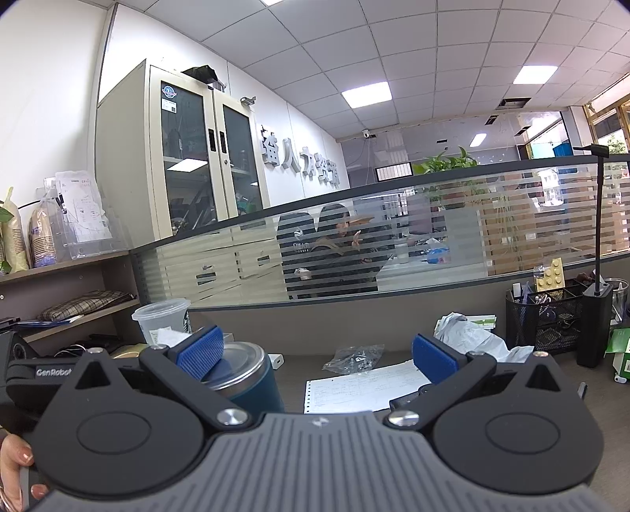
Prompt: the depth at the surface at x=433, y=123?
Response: 4373 millimetres

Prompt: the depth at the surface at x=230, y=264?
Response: 703 millimetres

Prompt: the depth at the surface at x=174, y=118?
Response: 939 millimetres

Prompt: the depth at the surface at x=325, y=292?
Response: 619 millimetres

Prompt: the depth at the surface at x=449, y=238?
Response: 510 millimetres

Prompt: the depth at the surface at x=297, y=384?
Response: 519 millimetres

